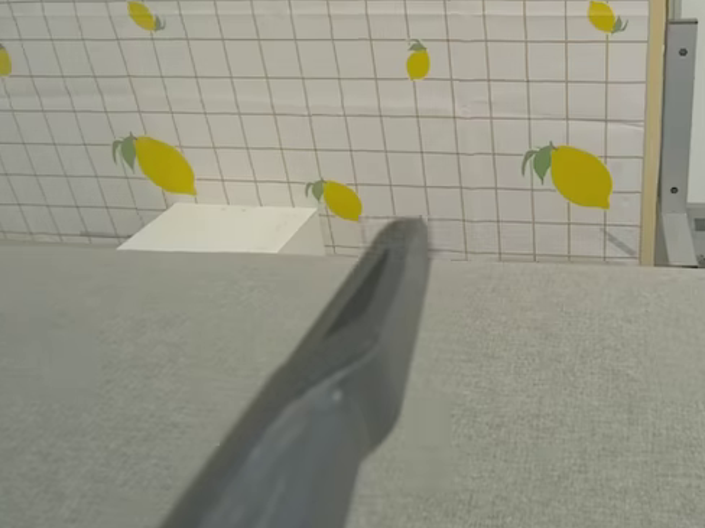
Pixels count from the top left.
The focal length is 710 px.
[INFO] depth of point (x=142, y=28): 101 centimetres
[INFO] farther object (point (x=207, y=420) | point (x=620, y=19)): Point (x=620, y=19)
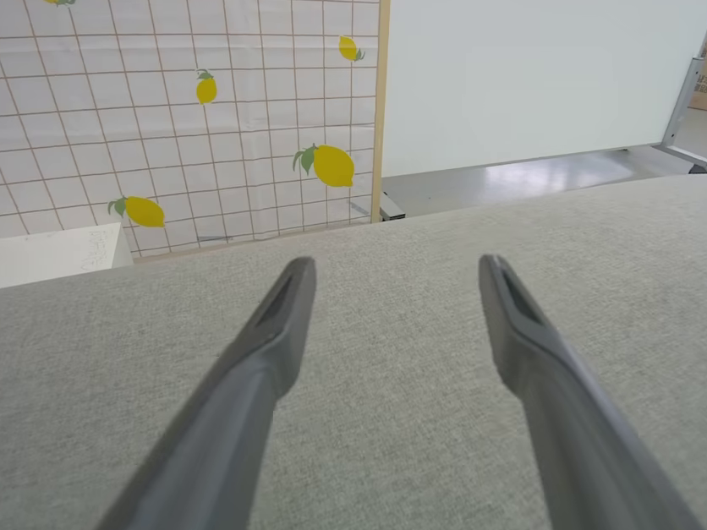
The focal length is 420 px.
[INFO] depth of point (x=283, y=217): 83 centimetres
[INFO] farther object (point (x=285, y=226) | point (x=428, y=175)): Point (x=428, y=175)
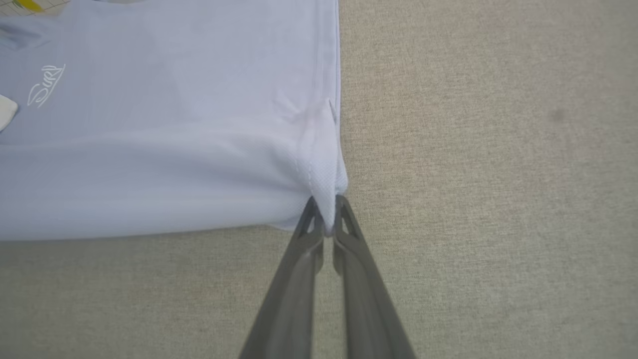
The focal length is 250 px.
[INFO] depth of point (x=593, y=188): 16 centimetres
